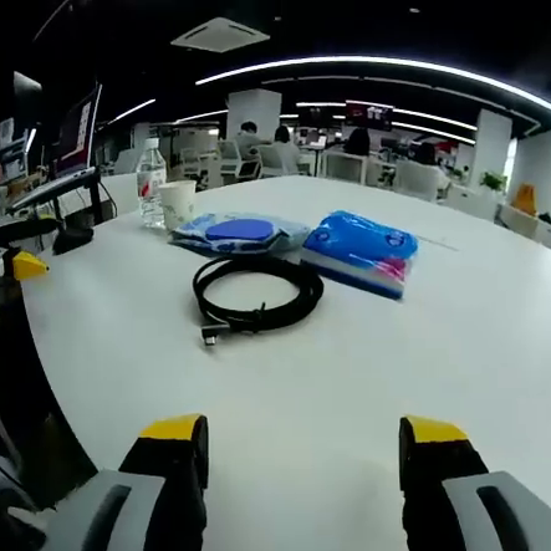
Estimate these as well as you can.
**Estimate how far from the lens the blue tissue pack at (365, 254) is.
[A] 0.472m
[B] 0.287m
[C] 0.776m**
B

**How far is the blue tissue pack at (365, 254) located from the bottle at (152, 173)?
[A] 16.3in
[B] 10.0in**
A

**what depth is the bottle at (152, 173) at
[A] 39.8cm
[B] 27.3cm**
A

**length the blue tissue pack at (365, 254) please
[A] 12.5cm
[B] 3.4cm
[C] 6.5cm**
A

